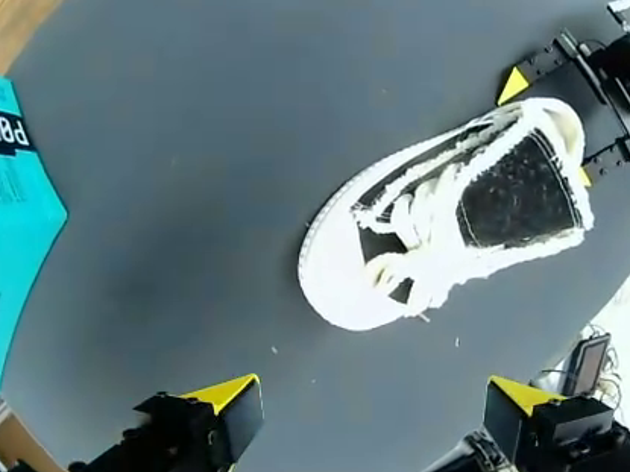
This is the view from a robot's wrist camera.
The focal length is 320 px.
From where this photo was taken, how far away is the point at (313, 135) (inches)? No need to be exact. roughly 9 inches
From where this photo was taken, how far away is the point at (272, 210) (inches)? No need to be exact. roughly 9 inches
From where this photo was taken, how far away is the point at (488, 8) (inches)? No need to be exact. roughly 9 inches
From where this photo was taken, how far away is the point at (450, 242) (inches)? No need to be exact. roughly 6 inches
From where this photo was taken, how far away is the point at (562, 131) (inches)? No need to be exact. roughly 8 inches
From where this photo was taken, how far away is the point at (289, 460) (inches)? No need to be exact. roughly 11 inches
